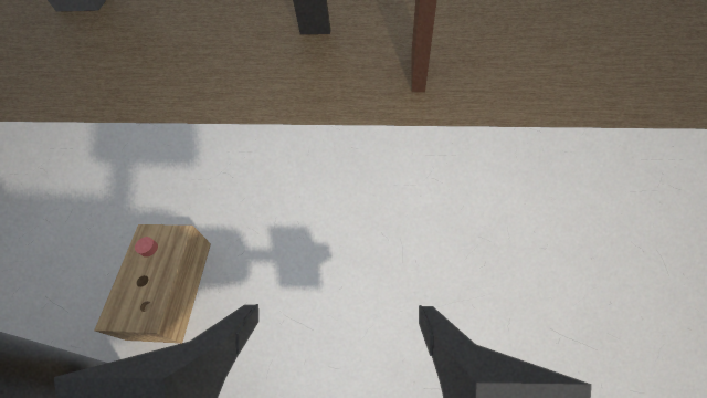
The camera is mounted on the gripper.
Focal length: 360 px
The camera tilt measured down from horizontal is 58°.
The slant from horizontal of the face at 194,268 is 90°.
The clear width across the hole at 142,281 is 0.9 centimeters.
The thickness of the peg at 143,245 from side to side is 1.3 centimeters.
